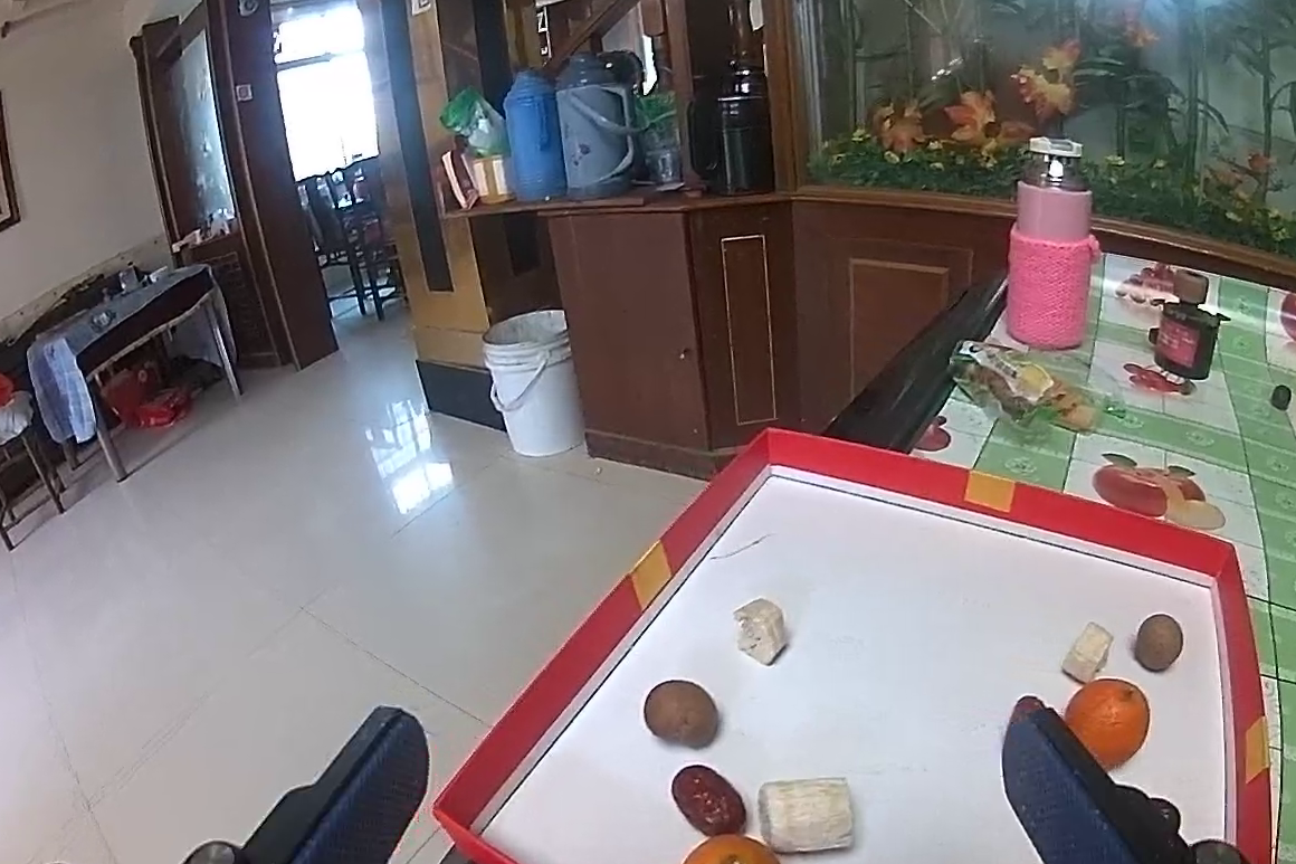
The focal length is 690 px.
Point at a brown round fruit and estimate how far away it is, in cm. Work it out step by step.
Location: (676, 706)
Opposite edges: (645, 703), (717, 719)
Span in pixels = sqrt((717 - 645)**2 + (719 - 703)**2) = 74 px
Physical span ~ 2.6 cm
Depth = focal length * physical span / span in pixels = 690 * 2.6 / 74 = 24.2 cm
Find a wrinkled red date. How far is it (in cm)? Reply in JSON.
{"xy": [707, 798], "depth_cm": 20.5}
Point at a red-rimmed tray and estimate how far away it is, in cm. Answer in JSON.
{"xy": [936, 591], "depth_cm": 29.8}
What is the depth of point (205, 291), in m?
2.598
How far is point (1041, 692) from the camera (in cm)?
24.6
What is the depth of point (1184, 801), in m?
0.195
